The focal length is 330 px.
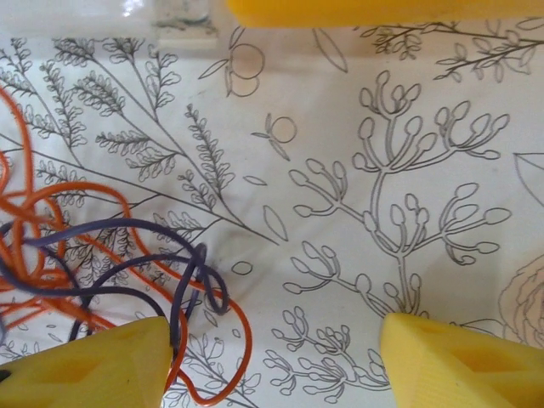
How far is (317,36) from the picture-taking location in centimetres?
8.3

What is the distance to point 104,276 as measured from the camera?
0.11 meters

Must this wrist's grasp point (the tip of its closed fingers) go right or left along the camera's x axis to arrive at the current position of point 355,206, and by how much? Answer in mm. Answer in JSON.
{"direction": "right", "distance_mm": 20}

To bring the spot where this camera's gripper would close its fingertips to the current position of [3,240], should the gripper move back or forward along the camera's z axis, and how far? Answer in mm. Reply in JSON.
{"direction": "forward", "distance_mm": 17}

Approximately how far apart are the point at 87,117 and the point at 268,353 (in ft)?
0.30

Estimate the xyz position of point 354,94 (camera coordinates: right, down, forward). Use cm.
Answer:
(2.0, -2.8, 8.4)

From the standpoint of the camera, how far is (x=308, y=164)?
8.9 centimetres

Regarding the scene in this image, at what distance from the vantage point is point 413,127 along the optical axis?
82mm

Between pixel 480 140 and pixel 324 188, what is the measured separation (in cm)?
4.0

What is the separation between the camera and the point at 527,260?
0.271 ft

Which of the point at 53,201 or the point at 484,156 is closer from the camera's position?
the point at 484,156

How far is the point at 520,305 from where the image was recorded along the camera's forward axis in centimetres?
8.5

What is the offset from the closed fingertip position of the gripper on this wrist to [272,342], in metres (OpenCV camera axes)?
(-0.002, 0.006, 0.007)

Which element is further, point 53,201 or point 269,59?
point 53,201

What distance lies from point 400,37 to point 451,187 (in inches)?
1.53

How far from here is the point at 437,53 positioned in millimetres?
78

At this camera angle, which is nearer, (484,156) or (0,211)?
(484,156)

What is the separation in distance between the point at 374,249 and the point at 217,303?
4.9cm

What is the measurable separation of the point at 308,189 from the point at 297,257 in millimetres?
20

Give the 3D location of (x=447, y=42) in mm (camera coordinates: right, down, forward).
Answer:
(41, -38, 77)

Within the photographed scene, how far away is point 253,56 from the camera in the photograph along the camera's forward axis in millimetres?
87

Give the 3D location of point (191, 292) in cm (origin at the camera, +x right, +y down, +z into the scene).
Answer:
(-2.6, 2.8, 10.3)

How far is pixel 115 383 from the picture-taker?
6.2 centimetres

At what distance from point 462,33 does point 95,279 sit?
0.414ft

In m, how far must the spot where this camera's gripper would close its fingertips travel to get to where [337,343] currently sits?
0.02
